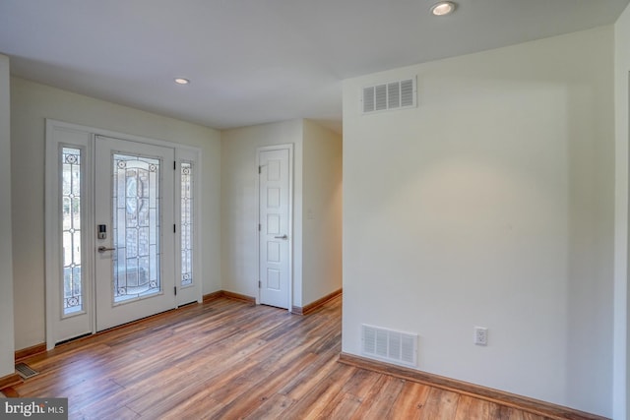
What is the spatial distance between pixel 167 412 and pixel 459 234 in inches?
96.0

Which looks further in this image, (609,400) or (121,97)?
(121,97)

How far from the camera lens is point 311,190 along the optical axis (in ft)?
13.7

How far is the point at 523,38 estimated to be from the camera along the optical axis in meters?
2.08

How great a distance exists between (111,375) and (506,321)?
3.13 meters

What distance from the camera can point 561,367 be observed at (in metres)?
2.05

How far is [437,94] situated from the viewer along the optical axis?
2.41 metres

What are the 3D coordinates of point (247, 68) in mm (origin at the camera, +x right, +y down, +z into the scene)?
(-559, -1175, 2525)

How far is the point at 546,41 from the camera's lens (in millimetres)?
2080

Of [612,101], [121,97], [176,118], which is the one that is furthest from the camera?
[176,118]

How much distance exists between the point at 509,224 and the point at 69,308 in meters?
4.10

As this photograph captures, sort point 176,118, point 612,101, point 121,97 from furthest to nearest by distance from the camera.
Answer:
1. point 176,118
2. point 121,97
3. point 612,101

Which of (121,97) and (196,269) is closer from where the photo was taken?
(121,97)

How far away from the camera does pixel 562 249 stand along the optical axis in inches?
80.4

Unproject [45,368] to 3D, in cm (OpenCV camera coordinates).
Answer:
(-231, 136, 261)

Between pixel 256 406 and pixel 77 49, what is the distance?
2.87 m

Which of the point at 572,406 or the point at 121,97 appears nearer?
the point at 572,406

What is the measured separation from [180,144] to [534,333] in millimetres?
4280

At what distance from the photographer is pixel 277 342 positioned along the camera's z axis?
3.16 meters

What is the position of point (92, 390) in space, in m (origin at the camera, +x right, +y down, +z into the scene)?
(-1.70, 1.37, 2.32)

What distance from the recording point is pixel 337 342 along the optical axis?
3.16 meters

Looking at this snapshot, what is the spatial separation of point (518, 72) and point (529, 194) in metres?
0.87

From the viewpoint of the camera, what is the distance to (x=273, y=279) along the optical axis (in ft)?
13.9
